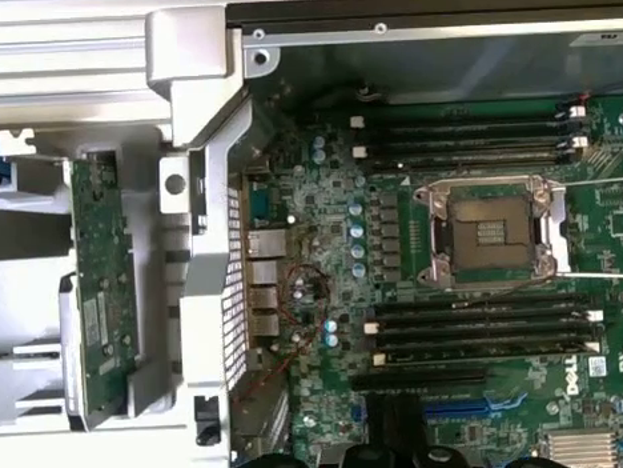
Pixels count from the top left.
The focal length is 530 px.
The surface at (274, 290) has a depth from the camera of 13.7 inches.
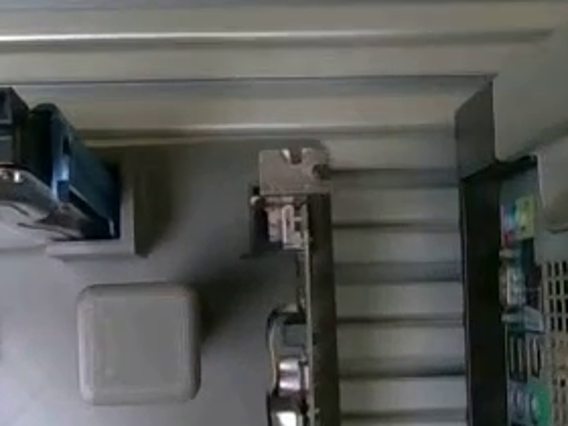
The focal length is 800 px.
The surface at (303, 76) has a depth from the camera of 13.7 inches.
